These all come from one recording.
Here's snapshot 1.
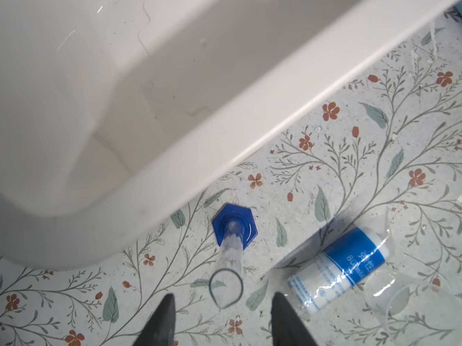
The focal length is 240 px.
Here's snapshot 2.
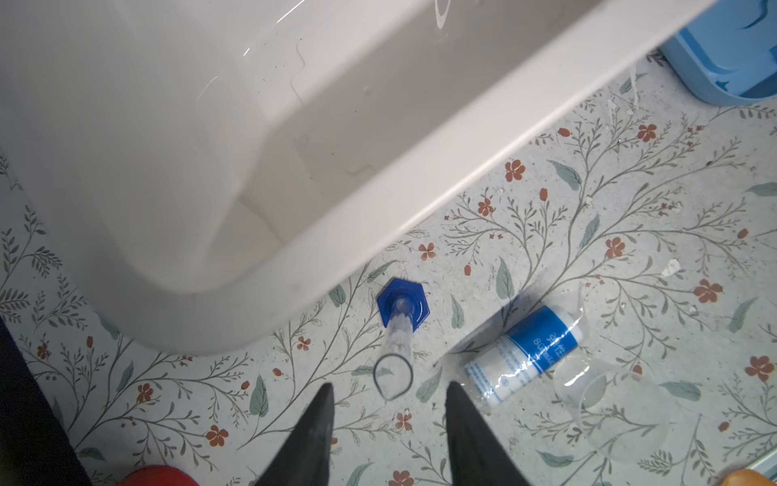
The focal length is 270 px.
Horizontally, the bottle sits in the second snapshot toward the right.
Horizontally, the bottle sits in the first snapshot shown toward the right.
